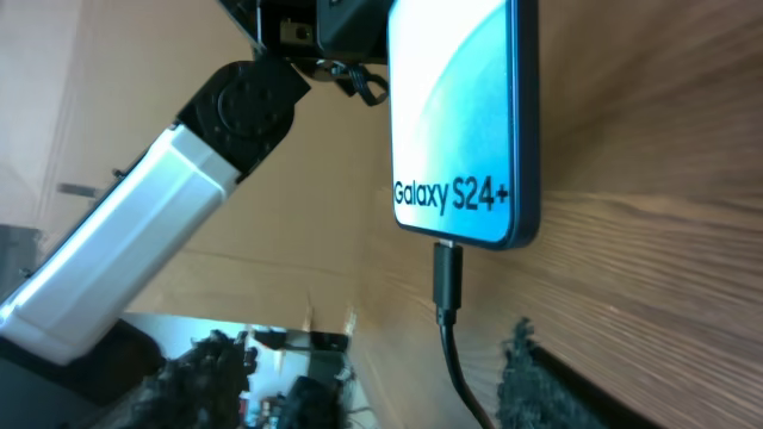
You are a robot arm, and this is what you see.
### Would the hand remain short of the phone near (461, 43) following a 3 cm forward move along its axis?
yep

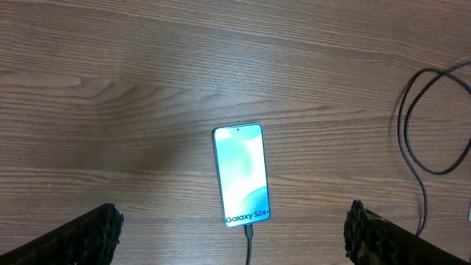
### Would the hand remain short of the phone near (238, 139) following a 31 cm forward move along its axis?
nope

